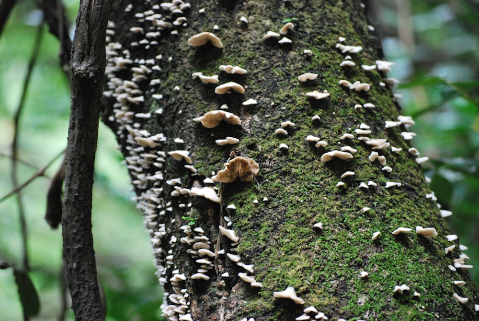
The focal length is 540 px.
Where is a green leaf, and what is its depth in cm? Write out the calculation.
Location: (27, 293)
Endpoints: (16, 267), (34, 316)
Apparent size = sqrt((34 - 16)**2 + (316 - 267)**2) = 52 px
Physical size ~ 5.3 cm
Depth = focal length * physical size / apparent size = 540 * 5.3 / 52 = 55.0 cm
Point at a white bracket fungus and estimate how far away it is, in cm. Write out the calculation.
Location: (217, 118)
Endpoints: (193, 119), (239, 117)
Apparent size = sqrt((239 - 193)**2 + (119 - 117)**2) = 46 px
Physical size ~ 4.1 cm
Depth = focal length * physical size / apparent size = 540 * 4.1 / 46 = 48.1 cm
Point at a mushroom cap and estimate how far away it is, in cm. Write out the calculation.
Location: (237, 170)
Endpoints: (211, 178), (258, 165)
Apparent size = sqrt((258 - 211)**2 + (178 - 165)**2) = 49 px
Physical size ~ 4.2 cm
Depth = focal length * physical size / apparent size = 540 * 4.2 / 49 = 46.3 cm
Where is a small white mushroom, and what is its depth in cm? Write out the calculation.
Location: (205, 39)
Endpoints: (188, 39), (221, 40)
Apparent size = sqrt((221 - 188)**2 + (40 - 39)**2) = 33 px
Physical size ~ 3.1 cm
Depth = focal length * physical size / apparent size = 540 * 3.1 / 33 = 50.7 cm
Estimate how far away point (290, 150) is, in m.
0.466
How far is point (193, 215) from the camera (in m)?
0.476
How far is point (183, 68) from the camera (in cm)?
52.1
